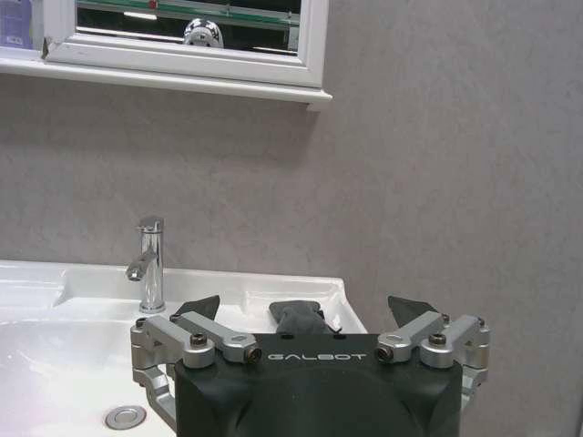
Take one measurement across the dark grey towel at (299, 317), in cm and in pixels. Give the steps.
Physical size ≈ 9.8 cm
Edge pixels: (273, 317), (322, 317)
Size in the image = 322 - 273 = 49 px
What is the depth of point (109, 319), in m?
0.673
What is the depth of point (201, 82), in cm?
61.8
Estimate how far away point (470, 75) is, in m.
0.766
